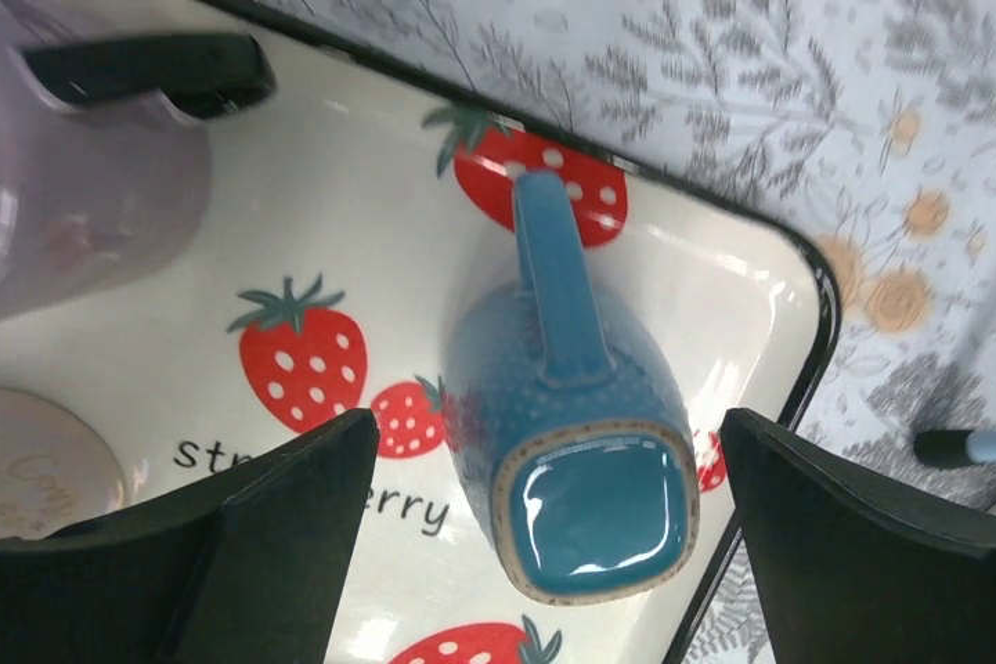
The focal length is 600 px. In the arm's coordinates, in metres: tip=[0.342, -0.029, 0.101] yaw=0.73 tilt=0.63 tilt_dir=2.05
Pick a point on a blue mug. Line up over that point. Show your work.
Blue mug: at (601, 504)
Going straight down, the gripper lands at: (553, 413)
Error right in the image ≈ 0.006 m
Error up in the image ≈ -0.012 m
Image right, in the arm's axes = (cos(yaw), sin(yaw)) = (cos(0.73), sin(0.73)) = (0.745, 0.667)
Image up, in the arm's axes = (-sin(yaw), cos(yaw)) = (-0.667, 0.745)
Move = error right * image right + error up * image up = 0.006 * (0.745, 0.667) + (-0.012) * (-0.667, 0.745) = (0.012, -0.005) m
Target = tip + move = (0.342, -0.029) + (0.012, -0.005) = (0.354, -0.034) m
Length of the move = sqrt(0.012^2 + (-0.005)^2) = 0.013 m
Lined up already (within 0.02 m)? 0.013 < 0.02, so yes
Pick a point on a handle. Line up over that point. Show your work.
Handle: at (210, 72)
Going straight down, the gripper lands at: (553, 413)
Error right in the image ≈ -0.083 m
Error up in the image ≈ 0.084 m
Image right, in the arm's axes = (cos(yaw), sin(yaw)) = (cos(0.73), sin(0.73)) = (0.745, 0.667)
Image up, in the arm's axes = (-sin(yaw), cos(yaw)) = (-0.667, 0.745)
Move = error right * image right + error up * image up = -0.083 * (0.745, 0.667) + 0.084 * (-0.667, 0.745) = (-0.118, 0.007) m
Target = tip + move = (0.342, -0.029) + (-0.118, 0.007) = (0.224, -0.022) m
Length of the move = sqrt((-0.118)^2 + 0.007^2) = 0.118 m
Lined up already (within 0.02 m)? 0.118 >= 0.02, so no
